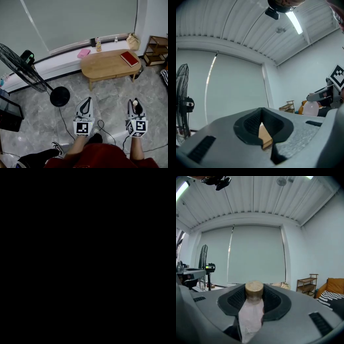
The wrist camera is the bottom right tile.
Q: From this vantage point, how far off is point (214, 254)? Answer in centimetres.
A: Roughly 122.7 cm from the viewpoint.
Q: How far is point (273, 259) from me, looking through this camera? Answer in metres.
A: It's about 1.475 m away.
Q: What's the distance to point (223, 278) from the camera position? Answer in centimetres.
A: Maybe 118.6 cm.
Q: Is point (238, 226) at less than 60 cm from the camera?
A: no
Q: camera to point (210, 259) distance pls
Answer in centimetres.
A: Looks like 118.2 cm.
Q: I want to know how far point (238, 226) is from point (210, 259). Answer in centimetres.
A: It comes to 154.2 cm.
